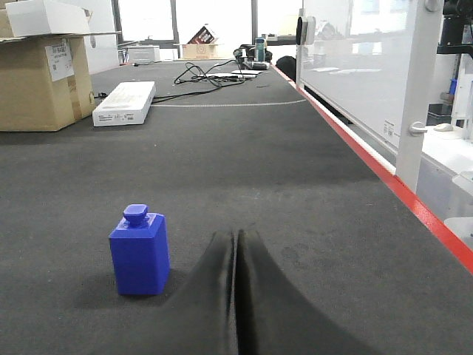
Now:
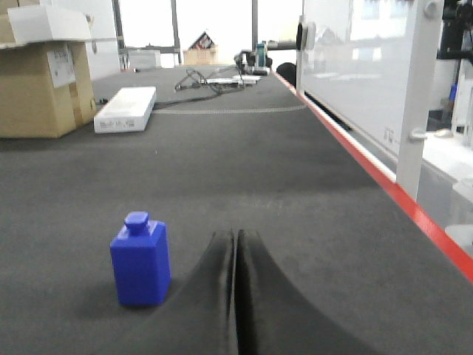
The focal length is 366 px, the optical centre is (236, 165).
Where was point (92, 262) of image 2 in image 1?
[91, 254]
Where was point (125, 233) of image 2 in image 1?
[124, 225]
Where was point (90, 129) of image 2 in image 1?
[89, 122]
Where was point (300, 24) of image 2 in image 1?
[300, 18]
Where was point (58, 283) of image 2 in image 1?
[58, 274]
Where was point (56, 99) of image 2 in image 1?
[55, 92]
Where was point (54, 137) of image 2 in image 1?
[53, 130]
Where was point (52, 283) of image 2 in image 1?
[51, 274]
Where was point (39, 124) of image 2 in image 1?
[38, 117]
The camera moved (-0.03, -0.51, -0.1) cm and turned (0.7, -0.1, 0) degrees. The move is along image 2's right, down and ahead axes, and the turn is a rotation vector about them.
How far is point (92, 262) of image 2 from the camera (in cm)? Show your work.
In image 1: (91, 254)
Lens distortion: small
Corrected for the turn = (91, 254) rotated by (-0.7, 0.1, 0) degrees = (91, 259)
Parallax in y = 259 - 262 = -3 px, too small to triangulate
Depth ≈ 44.8 cm
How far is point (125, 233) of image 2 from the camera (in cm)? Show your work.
In image 1: (124, 225)
Lens distortion: small
Corrected for the turn = (124, 225) rotated by (-0.7, 0.1, 0) degrees = (124, 230)
Parallax in y = 230 - 233 = -3 px, too small to triangulate
Depth ≈ 37.1 cm
